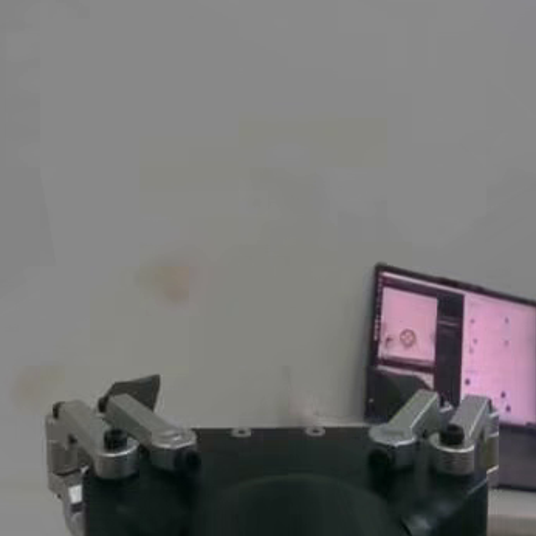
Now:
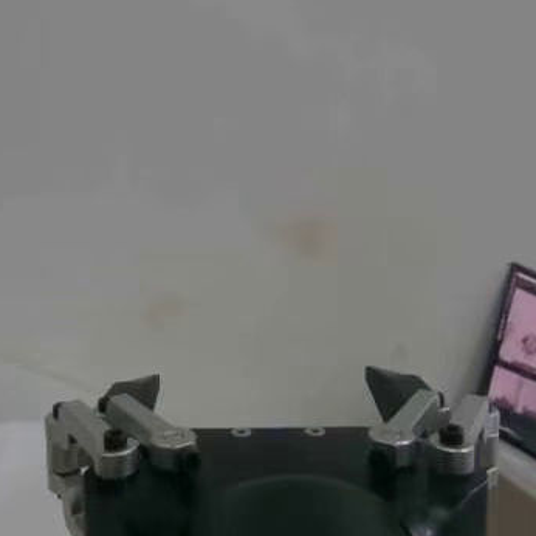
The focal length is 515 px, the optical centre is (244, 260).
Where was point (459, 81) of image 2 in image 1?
[289, 104]
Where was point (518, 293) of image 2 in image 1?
[386, 292]
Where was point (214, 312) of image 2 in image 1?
[87, 376]
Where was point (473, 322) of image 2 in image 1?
[350, 329]
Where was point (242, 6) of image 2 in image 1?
[58, 66]
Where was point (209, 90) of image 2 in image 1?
[39, 155]
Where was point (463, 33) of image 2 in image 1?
[285, 58]
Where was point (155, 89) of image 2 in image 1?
out of view
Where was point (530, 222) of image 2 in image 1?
[383, 223]
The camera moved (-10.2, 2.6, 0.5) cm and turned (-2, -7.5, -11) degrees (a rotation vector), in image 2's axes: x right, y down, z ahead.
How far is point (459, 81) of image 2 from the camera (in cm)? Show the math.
Same point in image 1: (289, 104)
Lens distortion: small
Without the rotation = (289, 104) rotated by (2, 7.5, 11) degrees = (391, 99)
Shift in x = 391 - 459 = -68 px
Pixels from centre = 391 - 244 = 147 px
Depth = (focal length × move right - pixels from centre × move ahead) / shift = (515 × (-10.2) - 147 × 0.5) / (-68) = (-5253 - 73.5) / (-68) = -5326.5 / (-68) = 78.3 cm
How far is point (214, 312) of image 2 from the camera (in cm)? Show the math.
Same point in image 1: (87, 376)
Lens distortion: small
Without the rotation = (87, 376) rotated by (2, 7.5, 11) degrees = (142, 329)
Shift in x = 142 - 214 = -72 px
Pixels from centre = 142 - 244 = -102 px
Depth = (focal length × move right - pixels from centre × move ahead) / shift = (515 × (-10.2) - (-102) × 0.5) / (-72) = (-5253 - (-51)) / (-72) = -5202 / (-72) = 72.2 cm
